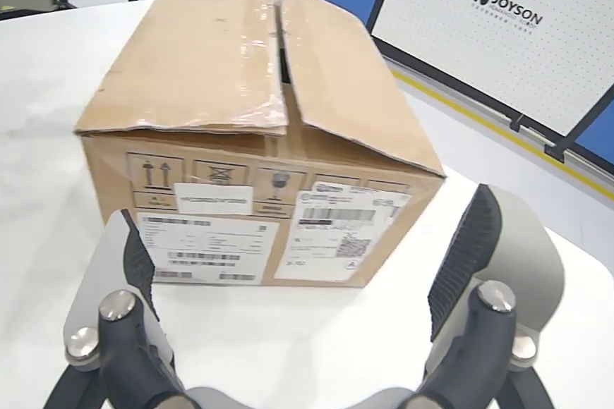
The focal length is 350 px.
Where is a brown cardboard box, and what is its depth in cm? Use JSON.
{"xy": [242, 176], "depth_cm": 22.4}
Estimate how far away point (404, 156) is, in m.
0.23
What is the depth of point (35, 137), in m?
0.38
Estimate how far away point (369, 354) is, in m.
0.31
